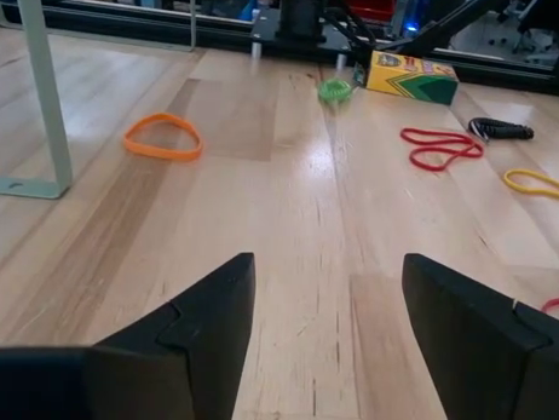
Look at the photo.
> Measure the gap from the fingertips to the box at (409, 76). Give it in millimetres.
approximately 373 millimetres
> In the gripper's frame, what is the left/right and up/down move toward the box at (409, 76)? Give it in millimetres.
112 millimetres to the right; 42 millimetres up
